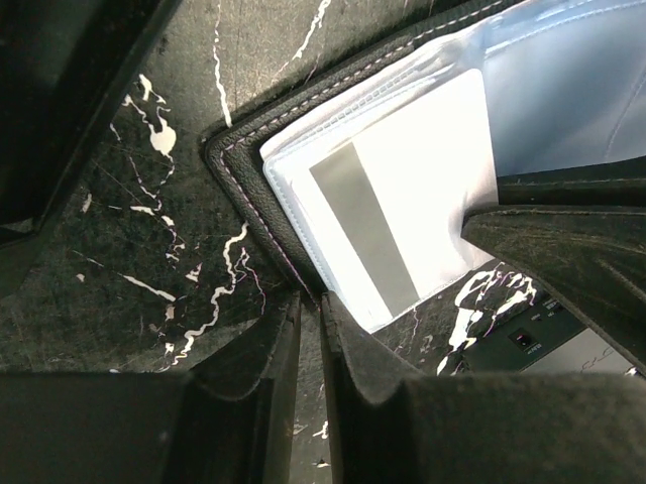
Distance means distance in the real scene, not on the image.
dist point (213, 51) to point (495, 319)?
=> Approx. 18.8 cm.
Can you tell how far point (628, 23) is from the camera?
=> Approx. 13.4 cm.
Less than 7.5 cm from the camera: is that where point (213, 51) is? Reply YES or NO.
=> NO.
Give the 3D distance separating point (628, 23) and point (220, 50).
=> Approx. 12.4 cm.
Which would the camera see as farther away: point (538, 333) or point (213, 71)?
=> Point (538, 333).
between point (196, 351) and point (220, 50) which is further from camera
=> Point (196, 351).
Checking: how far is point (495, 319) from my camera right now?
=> Approx. 22.3 cm.
